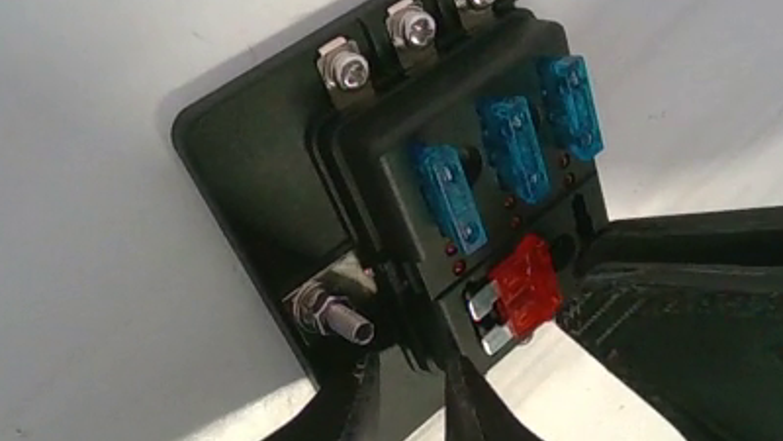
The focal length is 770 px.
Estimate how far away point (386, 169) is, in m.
0.12
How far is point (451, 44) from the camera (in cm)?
13.5
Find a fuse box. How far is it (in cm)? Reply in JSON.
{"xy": [431, 191], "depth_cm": 12.4}
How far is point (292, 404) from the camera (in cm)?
15.0
